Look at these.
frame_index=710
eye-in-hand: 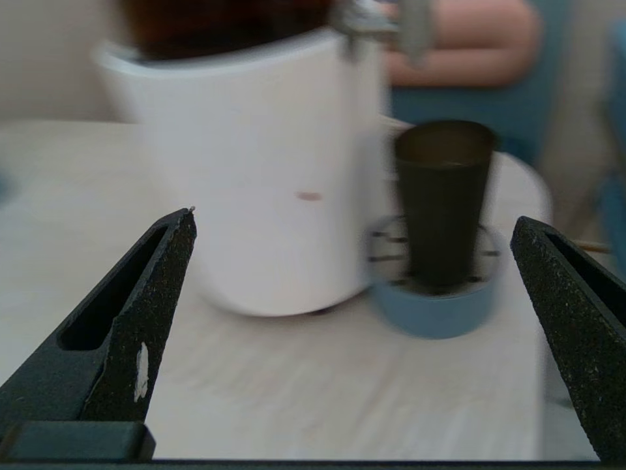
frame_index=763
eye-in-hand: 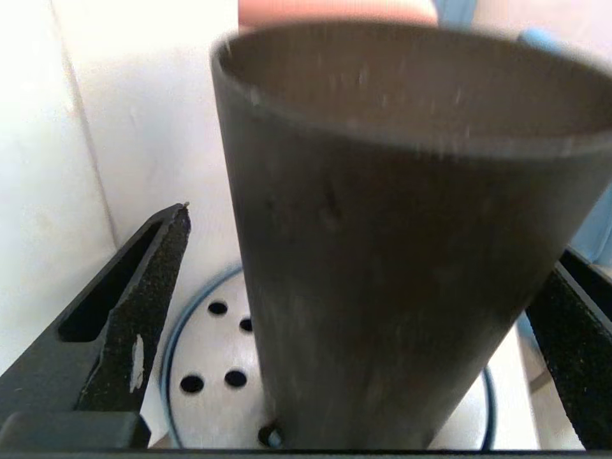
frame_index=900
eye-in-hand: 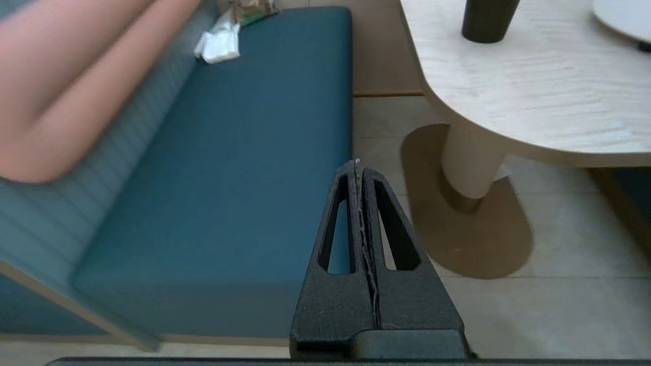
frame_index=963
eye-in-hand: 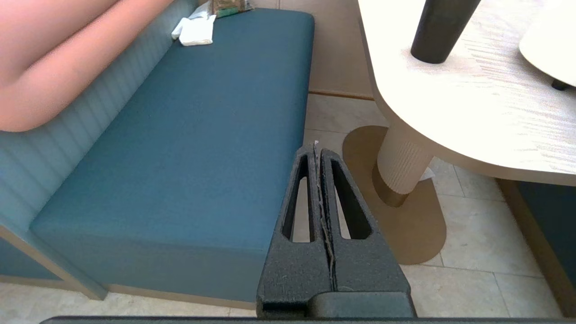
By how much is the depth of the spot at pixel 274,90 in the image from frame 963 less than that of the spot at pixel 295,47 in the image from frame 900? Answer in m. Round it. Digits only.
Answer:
0.19
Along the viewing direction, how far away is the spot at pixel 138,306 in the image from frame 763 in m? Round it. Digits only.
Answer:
0.10
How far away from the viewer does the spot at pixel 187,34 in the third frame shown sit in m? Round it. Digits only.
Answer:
1.00
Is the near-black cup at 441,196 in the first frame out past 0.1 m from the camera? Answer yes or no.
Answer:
Yes.
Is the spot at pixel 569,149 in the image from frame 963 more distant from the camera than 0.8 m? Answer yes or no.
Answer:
No.
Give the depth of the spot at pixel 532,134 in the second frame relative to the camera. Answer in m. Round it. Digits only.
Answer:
0.11
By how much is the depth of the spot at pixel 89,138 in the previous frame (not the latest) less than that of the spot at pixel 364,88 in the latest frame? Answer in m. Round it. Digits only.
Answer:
0.98
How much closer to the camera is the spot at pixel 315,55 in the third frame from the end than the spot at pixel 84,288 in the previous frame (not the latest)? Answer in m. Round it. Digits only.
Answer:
0.44
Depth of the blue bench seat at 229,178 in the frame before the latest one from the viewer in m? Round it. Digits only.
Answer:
0.69
